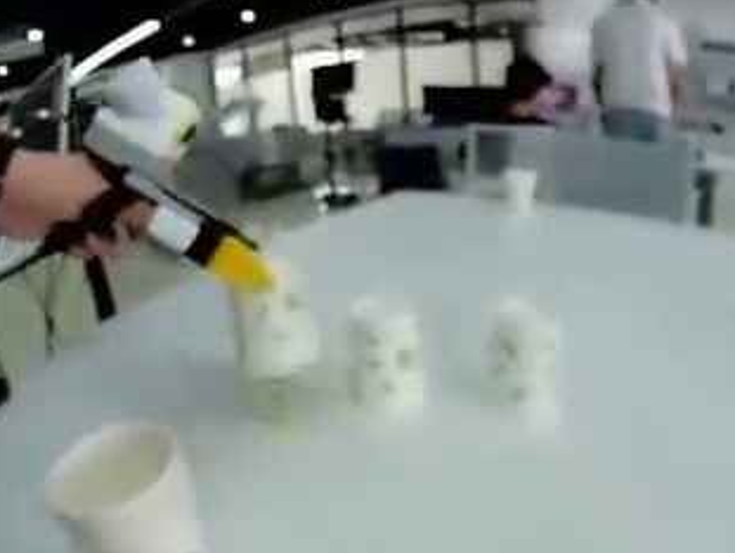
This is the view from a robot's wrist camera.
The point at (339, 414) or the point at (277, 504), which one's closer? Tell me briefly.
The point at (277, 504).
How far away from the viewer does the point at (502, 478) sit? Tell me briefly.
That's 30.5 cm.
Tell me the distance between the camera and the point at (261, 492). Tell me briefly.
Looks like 31.5 cm.
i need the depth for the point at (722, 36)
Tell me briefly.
347.2 cm.
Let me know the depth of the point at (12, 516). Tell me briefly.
Depth: 30.0 cm.
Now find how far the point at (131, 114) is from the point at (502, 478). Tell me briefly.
approx 35.8 cm
